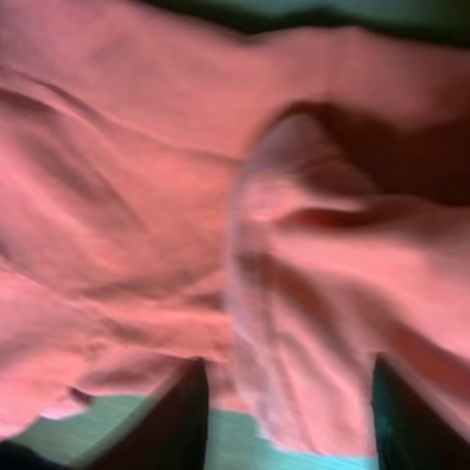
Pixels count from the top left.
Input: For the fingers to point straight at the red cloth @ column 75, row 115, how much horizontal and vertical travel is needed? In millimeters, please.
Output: You'd go 84 mm left and 44 mm up.
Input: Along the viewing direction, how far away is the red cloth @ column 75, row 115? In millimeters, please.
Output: It's 166 mm away.
